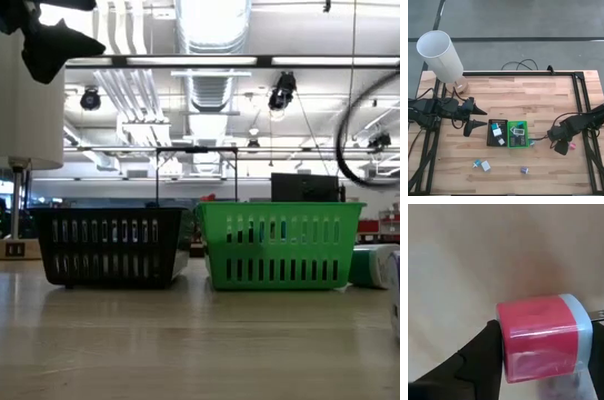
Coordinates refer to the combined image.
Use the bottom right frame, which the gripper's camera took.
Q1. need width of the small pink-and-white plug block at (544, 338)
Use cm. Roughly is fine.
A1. 3

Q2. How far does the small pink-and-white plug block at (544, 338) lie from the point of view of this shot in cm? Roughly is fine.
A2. 9

